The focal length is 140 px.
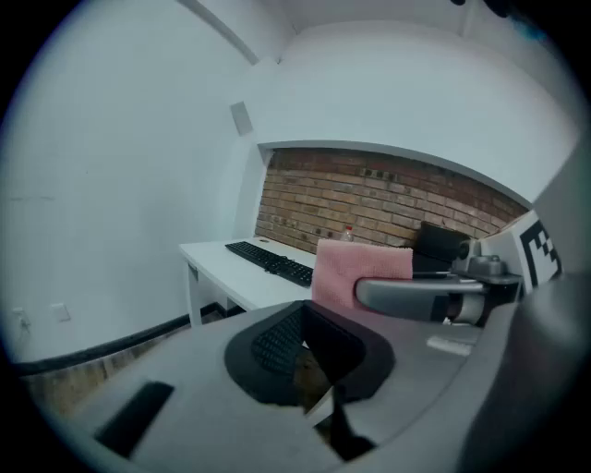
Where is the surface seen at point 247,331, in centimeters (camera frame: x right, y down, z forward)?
(-2.8, 5.2, 6.3)

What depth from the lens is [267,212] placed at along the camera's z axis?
1.03 m

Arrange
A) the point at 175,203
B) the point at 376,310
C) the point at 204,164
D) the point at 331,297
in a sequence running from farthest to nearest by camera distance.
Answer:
the point at 204,164
the point at 175,203
the point at 331,297
the point at 376,310

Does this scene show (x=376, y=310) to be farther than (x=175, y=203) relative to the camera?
No

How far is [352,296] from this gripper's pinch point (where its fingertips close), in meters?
0.05

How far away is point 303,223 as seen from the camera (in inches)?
35.99

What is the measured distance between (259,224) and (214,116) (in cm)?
82.4

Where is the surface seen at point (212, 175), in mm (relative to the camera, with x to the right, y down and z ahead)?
(-573, -397, 802)

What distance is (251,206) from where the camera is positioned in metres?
1.01

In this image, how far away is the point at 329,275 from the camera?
0.13 m

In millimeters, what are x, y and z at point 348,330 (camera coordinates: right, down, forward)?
(26, 51, 63)

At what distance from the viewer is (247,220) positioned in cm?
101.6

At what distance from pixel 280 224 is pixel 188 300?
72.3 cm

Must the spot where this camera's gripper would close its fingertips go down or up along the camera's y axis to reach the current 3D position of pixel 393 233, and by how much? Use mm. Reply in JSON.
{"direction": "up", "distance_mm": 60}

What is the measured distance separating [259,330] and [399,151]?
0.88 m

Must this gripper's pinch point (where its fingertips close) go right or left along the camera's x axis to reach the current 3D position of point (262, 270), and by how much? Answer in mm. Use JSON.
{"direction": "left", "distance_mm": 145}

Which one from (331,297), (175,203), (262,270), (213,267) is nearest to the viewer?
(331,297)

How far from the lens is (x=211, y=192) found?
2.740 feet

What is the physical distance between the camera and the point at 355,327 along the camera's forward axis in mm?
65

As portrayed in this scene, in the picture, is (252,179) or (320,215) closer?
(320,215)

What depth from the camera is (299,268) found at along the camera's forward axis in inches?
21.01

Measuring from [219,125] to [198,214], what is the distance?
61.5 centimetres

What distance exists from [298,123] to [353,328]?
3.294 ft

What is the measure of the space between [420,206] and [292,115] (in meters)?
0.96

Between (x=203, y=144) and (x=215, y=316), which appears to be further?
(x=215, y=316)

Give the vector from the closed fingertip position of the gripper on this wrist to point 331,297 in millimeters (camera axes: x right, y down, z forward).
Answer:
(25, 10, 20)

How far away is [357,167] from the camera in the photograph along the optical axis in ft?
2.48
